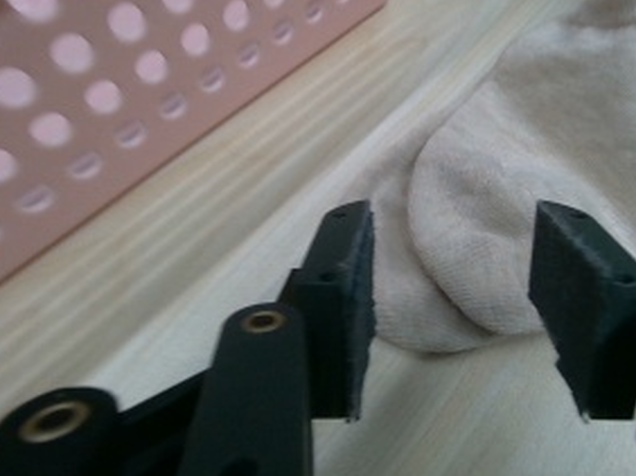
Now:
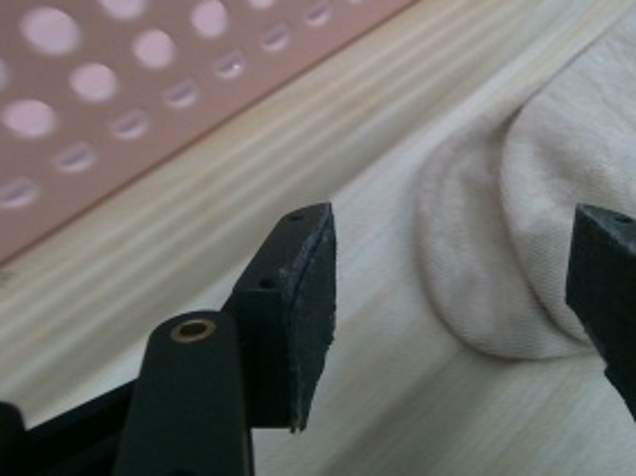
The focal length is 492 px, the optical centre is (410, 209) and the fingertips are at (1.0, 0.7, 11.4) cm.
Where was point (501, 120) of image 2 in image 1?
[412, 149]
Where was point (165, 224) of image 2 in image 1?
[80, 288]
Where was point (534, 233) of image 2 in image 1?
[437, 246]
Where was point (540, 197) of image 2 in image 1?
[445, 213]
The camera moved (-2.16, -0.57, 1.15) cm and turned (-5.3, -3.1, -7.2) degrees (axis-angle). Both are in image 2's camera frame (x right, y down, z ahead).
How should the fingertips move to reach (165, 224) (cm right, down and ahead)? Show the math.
In image 1: (80, 288)
Lens distortion: small
Without the rotation = (80, 288) rotated by (5.3, 3.1, 7.2) degrees = (115, 202)
Shift in x = 115 − 165 = -50 px
Pixels from centre = 115 − 410 = -295 px
Depth = (focal length × move right − pixels from centre × move ahead) ÷ shift = (492 × (-2.16) − (-295) × 1.15) ÷ (-50) = (-1062.72 − (-339.25)) ÷ (-50) = -723.47 ÷ (-50) = 14.5 cm
Right of the camera = (x − centre x) × depth ÷ focal length = (165 − 410) × 14.5 ÷ 492 = -7.2 cm
Down from the camera = (y − centre y) × depth ÷ focal length = (224 − 209) × 14.5 ÷ 492 = 0.4 cm
From the fingertips = (right, down, depth) − fingertips = (-7.2, 0.4, 14.5) − (1.0, 0.7, 11.4) = (-8.2, -0.3, 3.1) cm
Between the fingers? no
